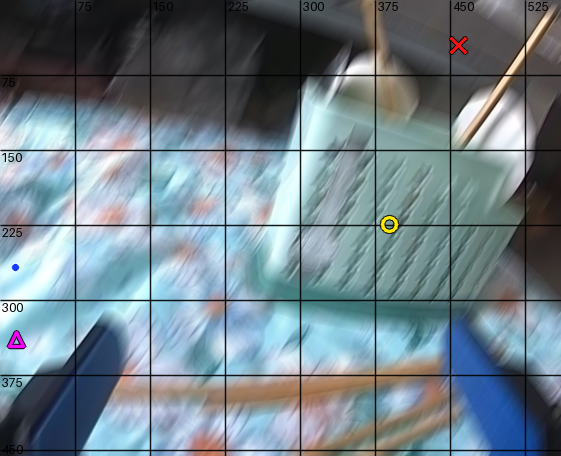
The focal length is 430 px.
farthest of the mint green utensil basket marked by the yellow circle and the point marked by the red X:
the point marked by the red X
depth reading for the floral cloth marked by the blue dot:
0.236 meters
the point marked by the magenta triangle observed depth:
0.191 meters
